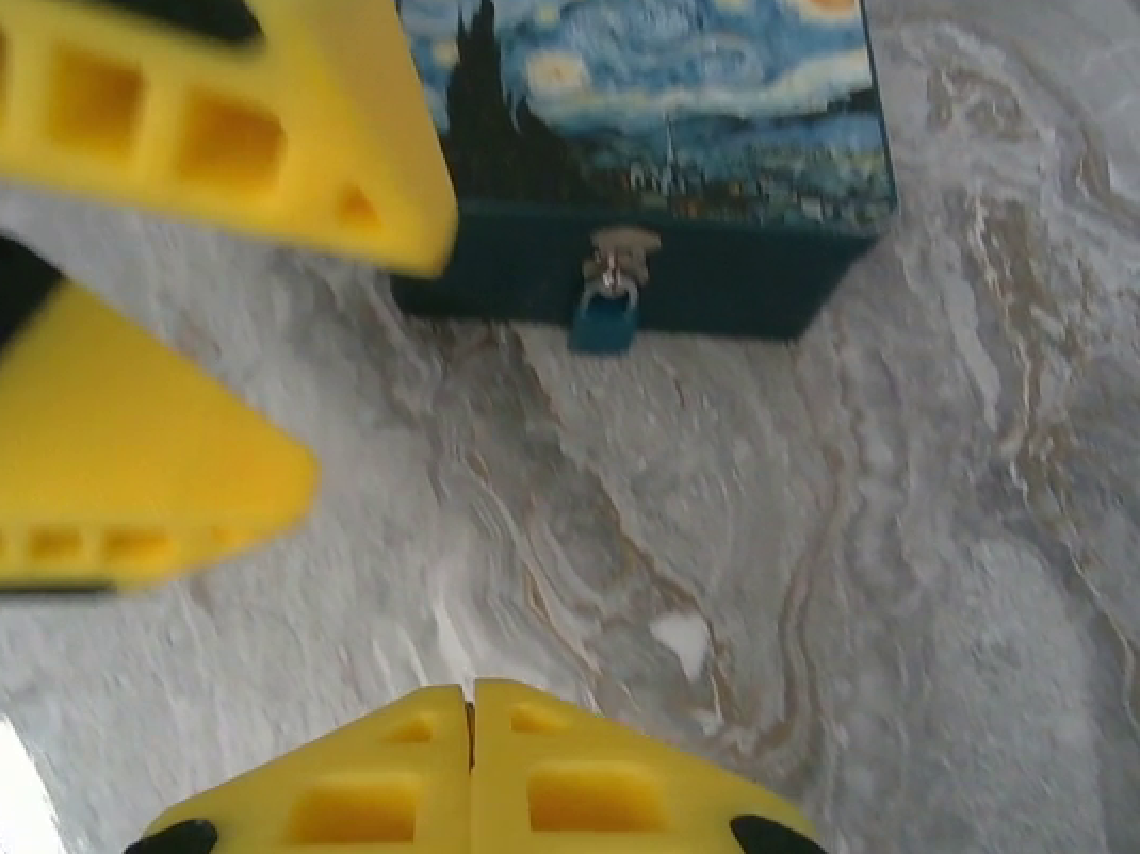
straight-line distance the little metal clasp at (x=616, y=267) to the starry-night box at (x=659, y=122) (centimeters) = 5
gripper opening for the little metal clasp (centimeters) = 2
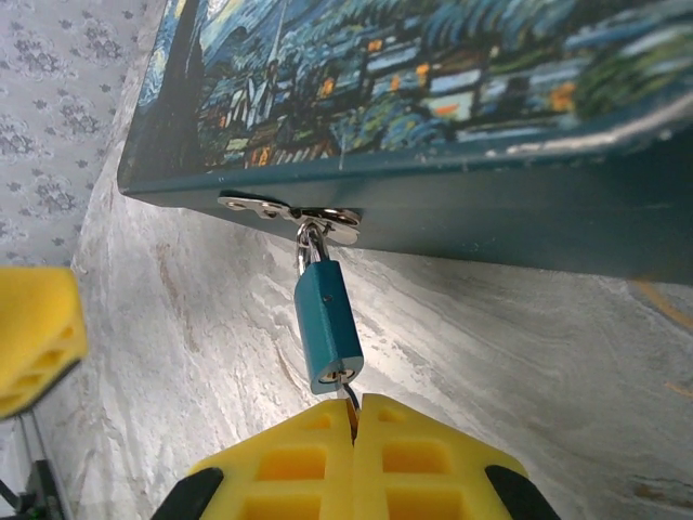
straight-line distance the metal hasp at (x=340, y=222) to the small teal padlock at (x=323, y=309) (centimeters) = 2
